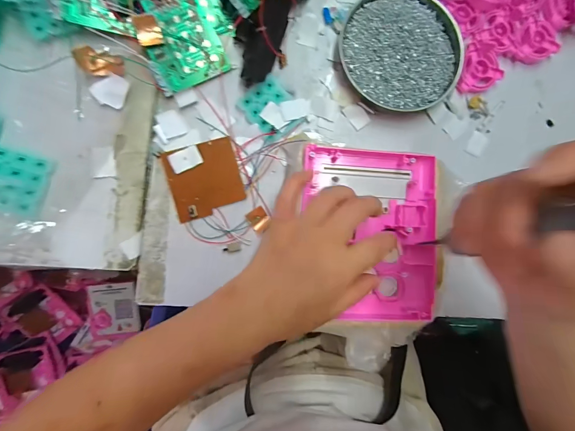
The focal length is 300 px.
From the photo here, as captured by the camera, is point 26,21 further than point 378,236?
Yes

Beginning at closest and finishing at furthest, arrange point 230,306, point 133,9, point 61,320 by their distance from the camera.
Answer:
point 230,306 → point 133,9 → point 61,320

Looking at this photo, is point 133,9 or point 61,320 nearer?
point 133,9

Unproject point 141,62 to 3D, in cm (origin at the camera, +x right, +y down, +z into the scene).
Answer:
(-14.0, -14.9, 29.4)

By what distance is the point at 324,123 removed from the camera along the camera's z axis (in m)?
0.323

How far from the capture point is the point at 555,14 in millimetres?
313

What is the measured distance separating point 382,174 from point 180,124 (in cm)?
21.7

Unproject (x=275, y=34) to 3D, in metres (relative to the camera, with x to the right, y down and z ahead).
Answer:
(-0.012, -0.193, 0.308)

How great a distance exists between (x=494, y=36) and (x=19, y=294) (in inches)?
48.48

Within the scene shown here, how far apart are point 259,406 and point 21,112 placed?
1.246 feet

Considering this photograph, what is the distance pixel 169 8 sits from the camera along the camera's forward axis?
0.941 ft

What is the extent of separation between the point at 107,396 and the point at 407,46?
0.408 metres

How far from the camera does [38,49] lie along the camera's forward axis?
0.313 metres

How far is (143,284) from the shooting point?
0.319m

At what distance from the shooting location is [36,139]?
30.6 cm

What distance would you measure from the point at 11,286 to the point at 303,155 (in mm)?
1047

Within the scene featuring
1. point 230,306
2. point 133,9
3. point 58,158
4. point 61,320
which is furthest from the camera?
point 61,320

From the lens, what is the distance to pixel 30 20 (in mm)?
301

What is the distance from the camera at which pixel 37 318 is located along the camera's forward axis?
36.22 inches

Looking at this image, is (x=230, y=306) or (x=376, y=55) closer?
(x=230, y=306)

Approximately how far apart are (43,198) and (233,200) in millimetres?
174

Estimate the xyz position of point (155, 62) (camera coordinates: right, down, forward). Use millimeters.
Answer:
(-128, -151, 297)

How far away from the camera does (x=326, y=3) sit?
0.321 m
